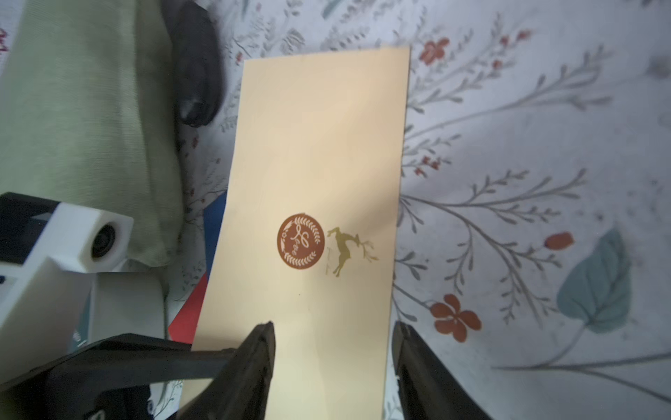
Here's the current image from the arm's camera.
(1) Should the gripper move to the right or to the left in order to pull away from the orange round seal?
Solution: right
(2) Hey, can you tell whether the cream envelope is left or right of the gripper in this picture?
Solution: left
